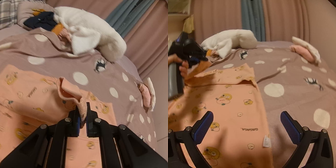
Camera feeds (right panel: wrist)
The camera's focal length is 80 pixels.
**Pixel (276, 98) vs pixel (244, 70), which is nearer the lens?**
pixel (276, 98)

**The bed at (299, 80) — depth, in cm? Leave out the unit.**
28.5

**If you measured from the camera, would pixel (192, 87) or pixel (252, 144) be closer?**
pixel (252, 144)

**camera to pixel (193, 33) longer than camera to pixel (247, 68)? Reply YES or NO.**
YES.

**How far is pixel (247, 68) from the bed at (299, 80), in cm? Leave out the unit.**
22.3

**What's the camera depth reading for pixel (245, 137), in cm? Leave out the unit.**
12.1

